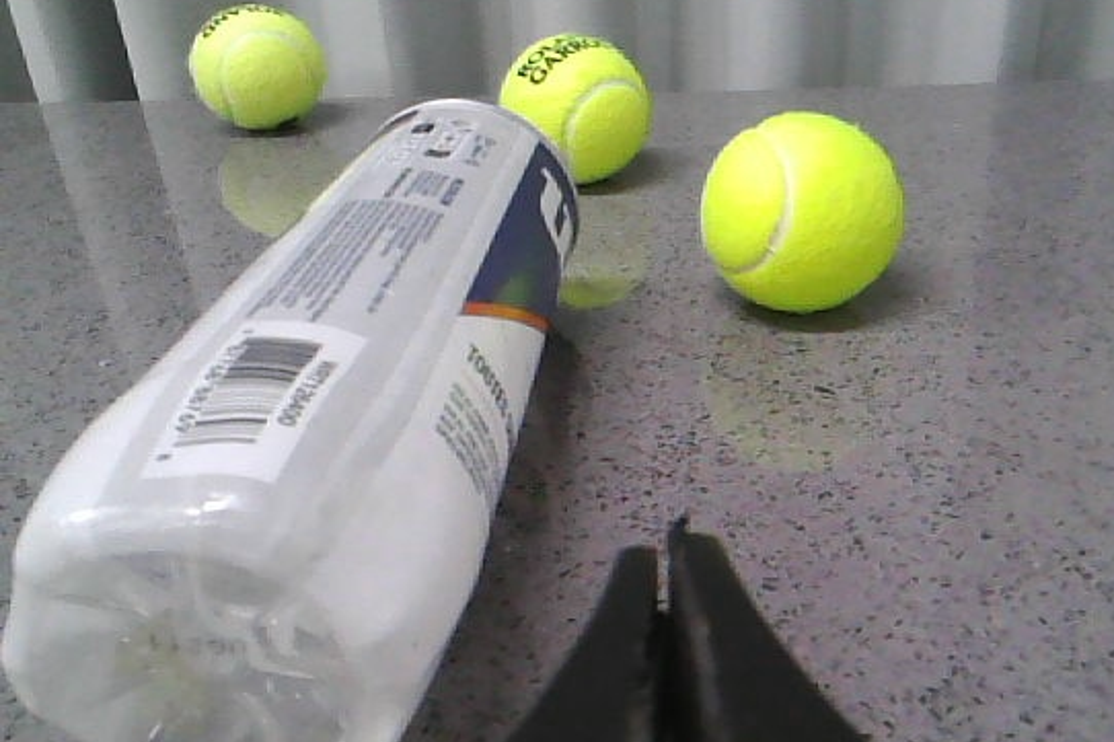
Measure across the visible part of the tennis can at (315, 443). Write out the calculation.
Real size: about 6.7 cm
Edge pixels: (156, 364), (487, 529)
Apparent size = sqrt((487 - 156)^2 + (529 - 364)^2) = 370 px
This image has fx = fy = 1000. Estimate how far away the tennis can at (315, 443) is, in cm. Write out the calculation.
Distance from the camera = focal length * real size / apparent size = 1000 * 6.7 / 370 = 18.1 cm
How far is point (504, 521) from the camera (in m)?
0.249
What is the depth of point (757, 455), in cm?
26.9
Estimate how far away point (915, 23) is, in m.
0.628
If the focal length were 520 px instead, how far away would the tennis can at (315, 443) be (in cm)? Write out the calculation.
Distance from the camera = focal length * real size / apparent size = 520 * 6.7 / 370 = 9.4 cm
